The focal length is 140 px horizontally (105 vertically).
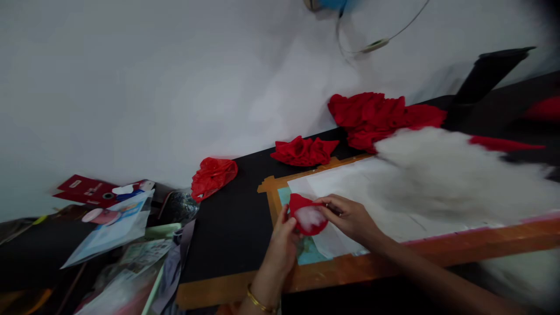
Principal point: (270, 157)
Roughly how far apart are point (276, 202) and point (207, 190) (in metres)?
0.32

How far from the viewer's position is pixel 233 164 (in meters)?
0.64

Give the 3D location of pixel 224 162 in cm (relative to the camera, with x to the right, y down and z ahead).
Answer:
(-21.4, 3.2, 63.3)

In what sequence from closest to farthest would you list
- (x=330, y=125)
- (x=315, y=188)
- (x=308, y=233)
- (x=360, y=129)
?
(x=308, y=233), (x=315, y=188), (x=360, y=129), (x=330, y=125)

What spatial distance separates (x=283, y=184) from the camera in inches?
19.67

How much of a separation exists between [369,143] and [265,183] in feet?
1.30

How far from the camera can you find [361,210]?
0.25 m

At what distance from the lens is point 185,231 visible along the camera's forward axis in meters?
0.45

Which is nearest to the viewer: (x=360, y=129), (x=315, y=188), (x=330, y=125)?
(x=315, y=188)

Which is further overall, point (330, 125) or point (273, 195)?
point (330, 125)

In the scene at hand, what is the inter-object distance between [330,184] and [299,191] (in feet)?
0.33

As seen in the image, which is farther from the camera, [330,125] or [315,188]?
[330,125]

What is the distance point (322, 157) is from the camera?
49.2 centimetres

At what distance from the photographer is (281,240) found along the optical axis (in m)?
0.25

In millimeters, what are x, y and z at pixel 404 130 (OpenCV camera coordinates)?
(387, -101, 397)

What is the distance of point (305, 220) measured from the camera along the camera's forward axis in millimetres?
290

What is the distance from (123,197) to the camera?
0.71 metres

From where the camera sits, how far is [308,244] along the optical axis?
0.33m

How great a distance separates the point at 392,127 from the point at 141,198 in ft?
3.74

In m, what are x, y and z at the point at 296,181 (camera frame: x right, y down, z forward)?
(0.092, 0.116, 0.488)

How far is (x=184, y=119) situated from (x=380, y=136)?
78.0cm

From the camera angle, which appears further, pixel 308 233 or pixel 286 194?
pixel 286 194

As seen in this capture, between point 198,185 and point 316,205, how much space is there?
53.3cm
